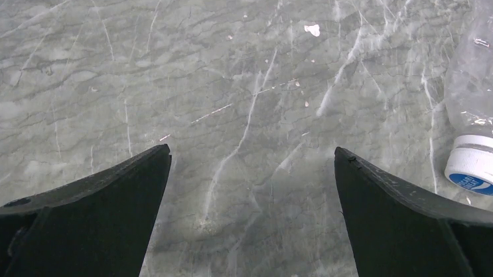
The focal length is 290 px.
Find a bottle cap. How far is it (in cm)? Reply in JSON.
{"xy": [481, 171], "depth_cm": 15.1}
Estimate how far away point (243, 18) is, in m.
0.215
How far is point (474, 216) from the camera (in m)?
0.064
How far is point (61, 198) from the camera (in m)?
0.079
